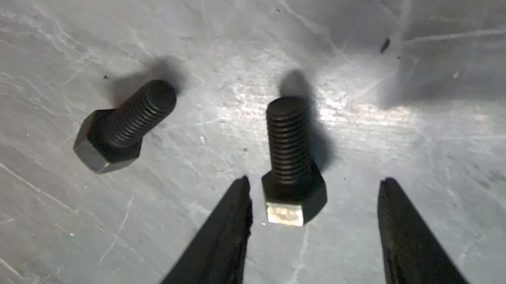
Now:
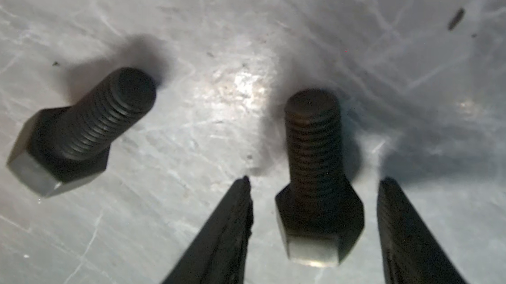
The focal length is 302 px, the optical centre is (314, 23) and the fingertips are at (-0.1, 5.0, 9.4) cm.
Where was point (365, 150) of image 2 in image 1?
[330, 144]
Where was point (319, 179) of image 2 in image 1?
[290, 162]
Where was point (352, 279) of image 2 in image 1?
[329, 254]
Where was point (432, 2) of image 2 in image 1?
[367, 34]
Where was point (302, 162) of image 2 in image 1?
[278, 149]
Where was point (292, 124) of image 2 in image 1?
[271, 121]
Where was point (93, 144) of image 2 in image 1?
[132, 135]
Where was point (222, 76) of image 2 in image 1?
[223, 87]
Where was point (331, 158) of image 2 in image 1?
[298, 146]
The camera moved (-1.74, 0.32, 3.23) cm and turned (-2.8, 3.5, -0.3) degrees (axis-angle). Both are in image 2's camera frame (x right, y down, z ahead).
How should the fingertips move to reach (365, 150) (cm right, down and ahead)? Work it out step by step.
Match in image 1: (330, 144)
Lens distortion: small
Without the rotation = (330, 144) rotated by (2.8, -3.5, 0.3) degrees = (311, 127)
Shift in x = 311 - 365 = -54 px
Pixels from centre = 311 - 314 = -3 px
Depth = (focal length · move right - pixels from centre · move ahead) / shift = (302 · (-1.74) - (-3) · 3.23) / (-54) = (-525.48 - (-9.69)) / (-54) = -515.79 / (-54) = 9.6 cm
Right of the camera ≈ 1.6 cm
Down from the camera ≈ 3.8 cm
Offset = (right, down, depth) - fingertips = (1.6, 3.8, 9.6) - (-0.1, 5.0, 9.4) = (1.7, -1.2, 0.2) cm
Between the fingers? maybe
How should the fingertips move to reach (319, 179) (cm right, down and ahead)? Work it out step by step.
Match in image 1: (290, 162)
Lens distortion: small
Without the rotation = (290, 162) rotated by (2.8, -3.5, 0.3) degrees = (271, 145)
Shift in x = 271 - 319 = -48 px
Pixels from centre = 271 - 314 = -43 px
Depth = (focal length · move right - pixels from centre · move ahead) / shift = (302 · (-1.74) - (-43) · 3.23) / (-48) = (-525.48 - (-138.89)) / (-48) = -386.59 / (-48) = 8.1 cm
Right of the camera ≈ 0.1 cm
Down from the camera ≈ 3.9 cm
Offset = (right, down, depth) - fingertips = (0.1, 3.9, 8.1) - (-0.1, 5.0, 9.4) = (0.2, -1.1, -1.3) cm
Between the fingers? maybe
